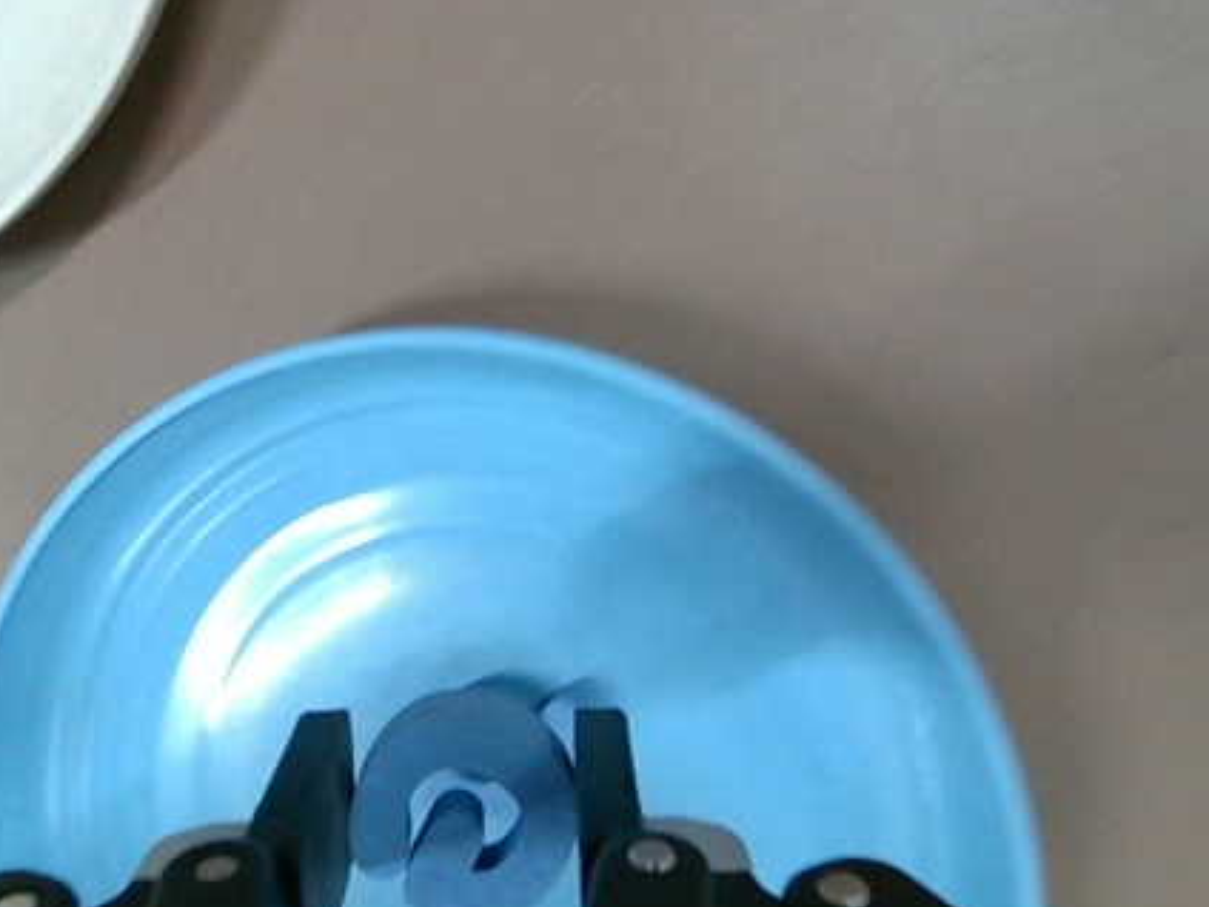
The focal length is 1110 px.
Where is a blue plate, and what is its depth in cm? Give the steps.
Position in the image: (372, 520)
Opposite edges: (2, 600), (969, 658)
Span in pixels = √((969 - 2)² + (658 - 600)²) = 969 px
Real span ≈ 17.4 cm
Distance from the camera = focal length · real span / span in pixels = 1110 · 17.4 / 969 = 19.9 cm
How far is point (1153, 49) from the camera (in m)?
0.179
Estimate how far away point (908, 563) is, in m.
0.180
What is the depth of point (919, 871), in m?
0.186
